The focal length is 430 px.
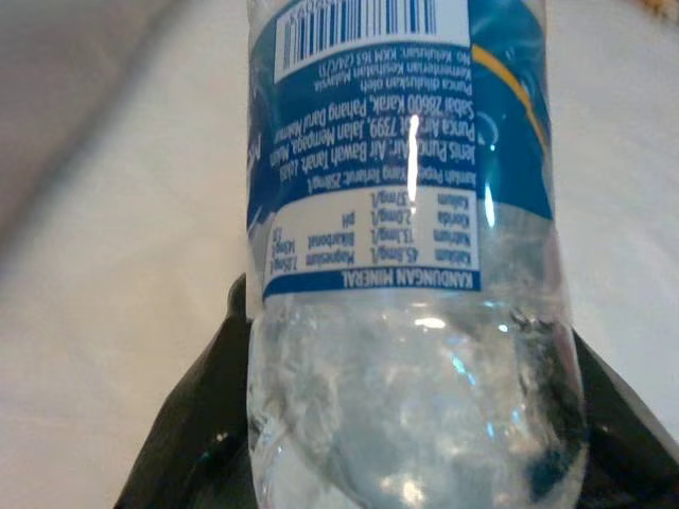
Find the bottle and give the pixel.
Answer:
(408, 265)

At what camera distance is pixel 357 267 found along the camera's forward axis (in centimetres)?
6.3

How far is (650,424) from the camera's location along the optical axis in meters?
0.065

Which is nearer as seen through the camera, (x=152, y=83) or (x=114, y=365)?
(x=114, y=365)

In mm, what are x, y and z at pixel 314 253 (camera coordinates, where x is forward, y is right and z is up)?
(66, -5, 0)

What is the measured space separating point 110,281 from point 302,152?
0.537 ft

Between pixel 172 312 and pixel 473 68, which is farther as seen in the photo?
pixel 172 312

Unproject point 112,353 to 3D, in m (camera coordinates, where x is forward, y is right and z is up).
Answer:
(0.172, -0.093, -0.039)

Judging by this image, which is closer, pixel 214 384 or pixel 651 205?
pixel 214 384

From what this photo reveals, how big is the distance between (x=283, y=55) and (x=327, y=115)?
16mm

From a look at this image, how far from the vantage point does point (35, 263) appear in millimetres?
195

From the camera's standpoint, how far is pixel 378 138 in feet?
0.211

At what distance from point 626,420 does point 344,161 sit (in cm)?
5.8

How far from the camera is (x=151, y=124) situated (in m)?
0.288

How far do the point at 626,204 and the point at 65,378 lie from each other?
360 millimetres

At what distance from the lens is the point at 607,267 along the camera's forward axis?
0.264m

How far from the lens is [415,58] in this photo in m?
0.066

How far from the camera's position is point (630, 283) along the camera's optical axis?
0.257 metres
